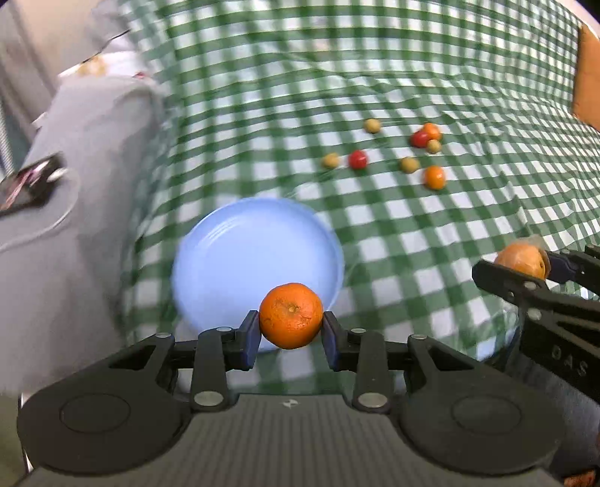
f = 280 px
Seen from the camera, the bare mandarin at [291, 315] lies at a depth of 137 mm.
From the lens, the green checked tablecloth at [413, 244] is about 347 mm away.
The 3D distance between the green checked tablecloth at [413, 244] and the bare mandarin at [291, 315] comes to 268 mm.
From the viewpoint, the spot at pixel [262, 173] is farther than the spot at pixel [419, 357] by approximately 345 mm.
